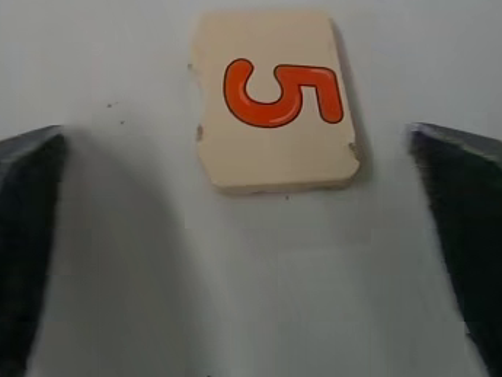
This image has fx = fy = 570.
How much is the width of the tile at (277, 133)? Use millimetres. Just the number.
26
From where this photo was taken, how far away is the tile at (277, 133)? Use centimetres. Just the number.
10.0
